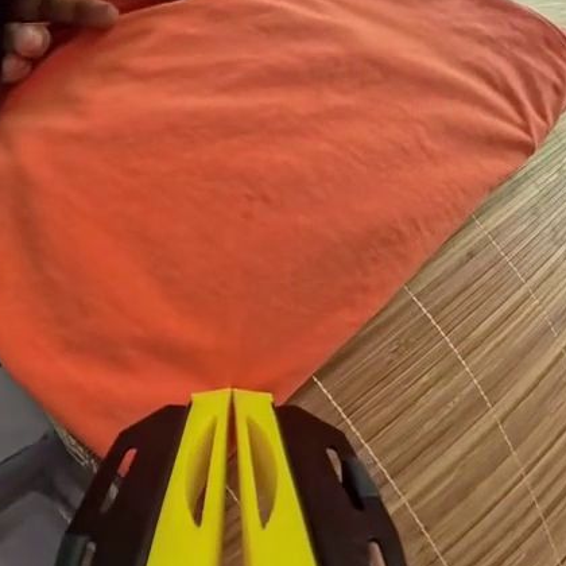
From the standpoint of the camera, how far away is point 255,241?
16.3 centimetres

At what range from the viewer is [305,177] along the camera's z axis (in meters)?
0.173

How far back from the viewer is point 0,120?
16.1 centimetres

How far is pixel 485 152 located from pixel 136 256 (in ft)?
0.606

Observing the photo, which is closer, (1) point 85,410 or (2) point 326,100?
(1) point 85,410

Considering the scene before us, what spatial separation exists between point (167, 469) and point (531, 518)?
208mm

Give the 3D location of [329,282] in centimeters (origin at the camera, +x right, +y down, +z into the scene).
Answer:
(2.0, -0.1, 16.5)

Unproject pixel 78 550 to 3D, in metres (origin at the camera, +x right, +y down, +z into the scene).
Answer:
(-0.040, 0.050, 0.053)

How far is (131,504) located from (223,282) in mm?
103

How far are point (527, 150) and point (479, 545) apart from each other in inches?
8.66

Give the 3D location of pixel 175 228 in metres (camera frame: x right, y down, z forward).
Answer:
(-0.045, -0.025, 0.159)

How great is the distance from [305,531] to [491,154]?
0.209 meters

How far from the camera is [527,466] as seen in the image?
16.6cm

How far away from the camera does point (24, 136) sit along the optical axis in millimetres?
156

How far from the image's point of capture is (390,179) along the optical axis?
0.585ft

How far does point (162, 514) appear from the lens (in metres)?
0.065

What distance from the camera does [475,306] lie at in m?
0.184

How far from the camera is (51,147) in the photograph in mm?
157

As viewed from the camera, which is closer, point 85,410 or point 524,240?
point 85,410

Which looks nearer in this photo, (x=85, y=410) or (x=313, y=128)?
(x=85, y=410)

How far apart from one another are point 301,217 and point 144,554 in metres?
0.143
